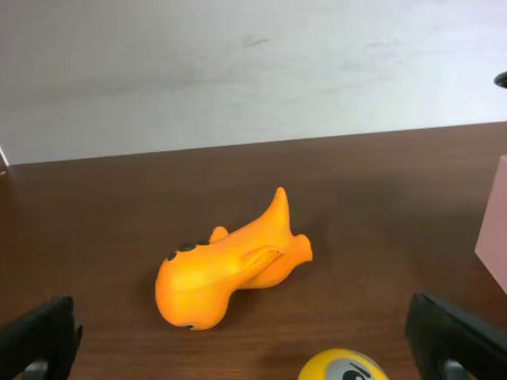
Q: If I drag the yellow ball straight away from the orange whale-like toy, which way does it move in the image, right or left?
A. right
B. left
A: A
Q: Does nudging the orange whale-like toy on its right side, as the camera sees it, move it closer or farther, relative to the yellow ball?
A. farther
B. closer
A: A
